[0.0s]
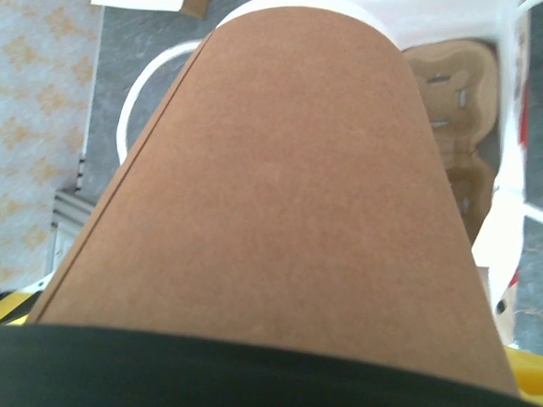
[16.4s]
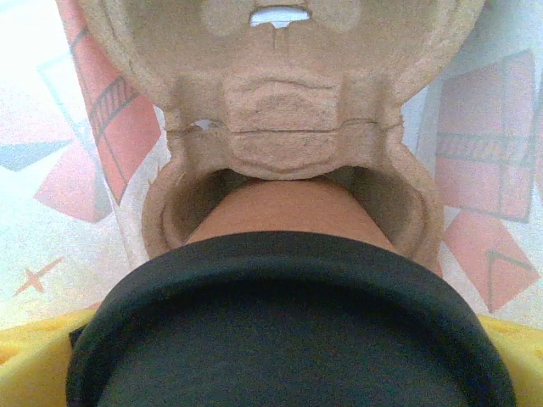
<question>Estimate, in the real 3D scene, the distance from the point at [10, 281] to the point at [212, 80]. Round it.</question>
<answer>19 centimeters</answer>
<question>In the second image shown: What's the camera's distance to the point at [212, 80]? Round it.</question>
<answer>11 centimeters</answer>
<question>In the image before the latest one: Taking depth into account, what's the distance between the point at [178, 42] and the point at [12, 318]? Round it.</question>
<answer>52 centimeters</answer>
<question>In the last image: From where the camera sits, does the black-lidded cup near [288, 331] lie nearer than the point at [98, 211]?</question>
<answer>Yes</answer>
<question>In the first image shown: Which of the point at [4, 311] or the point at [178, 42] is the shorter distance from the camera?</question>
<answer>The point at [4, 311]</answer>
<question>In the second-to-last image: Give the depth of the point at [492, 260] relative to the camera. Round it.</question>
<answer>17 centimeters</answer>
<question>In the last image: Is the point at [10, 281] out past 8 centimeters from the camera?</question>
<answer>Yes</answer>
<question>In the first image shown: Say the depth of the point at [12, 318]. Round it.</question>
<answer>16 centimeters</answer>
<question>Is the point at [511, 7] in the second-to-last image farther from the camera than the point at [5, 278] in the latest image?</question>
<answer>Yes</answer>
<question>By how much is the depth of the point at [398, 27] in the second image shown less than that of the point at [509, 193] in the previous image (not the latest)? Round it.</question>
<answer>5 centimeters</answer>
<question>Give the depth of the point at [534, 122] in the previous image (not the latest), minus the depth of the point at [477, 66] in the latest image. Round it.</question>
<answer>24 centimeters</answer>
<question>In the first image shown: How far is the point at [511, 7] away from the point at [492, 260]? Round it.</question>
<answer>23 centimeters</answer>
